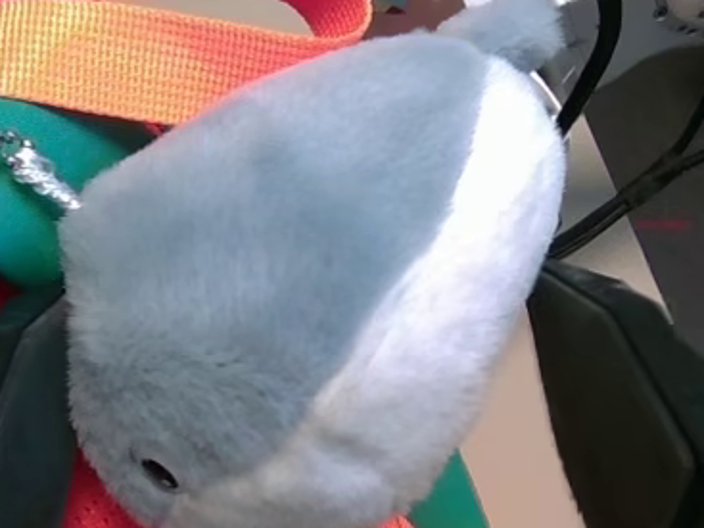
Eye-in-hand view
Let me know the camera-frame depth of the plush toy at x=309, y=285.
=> The plush toy at x=309, y=285 sits about 10.2 centimetres away.
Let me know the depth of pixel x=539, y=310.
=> Pixel x=539, y=310 sits about 11.7 centimetres away.
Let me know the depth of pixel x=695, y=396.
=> Pixel x=695, y=396 sits about 8.7 centimetres away.
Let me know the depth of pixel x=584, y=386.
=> Pixel x=584, y=386 sits about 10.4 centimetres away.
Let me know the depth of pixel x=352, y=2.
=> Pixel x=352, y=2 sits about 14.9 centimetres away.
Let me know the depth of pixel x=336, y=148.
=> Pixel x=336, y=148 sits about 10.8 centimetres away.
